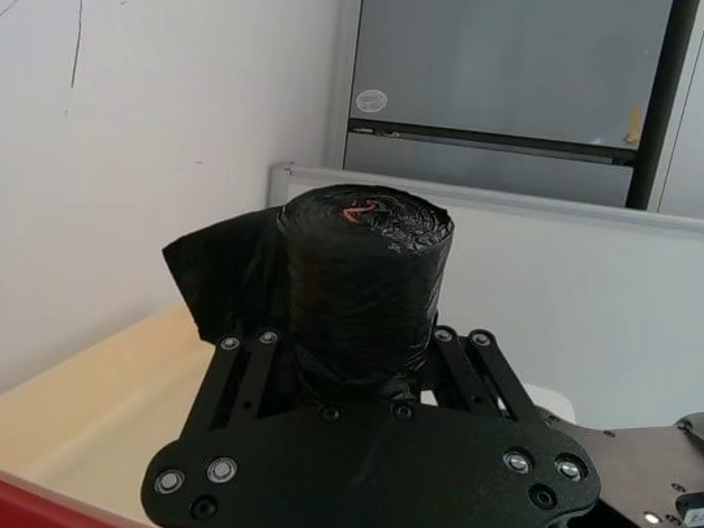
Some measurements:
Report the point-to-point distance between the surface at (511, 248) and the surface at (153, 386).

approximately 57.0 cm

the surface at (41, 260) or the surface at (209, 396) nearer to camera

the surface at (209, 396)

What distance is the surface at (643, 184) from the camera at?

approximately 110.0 cm

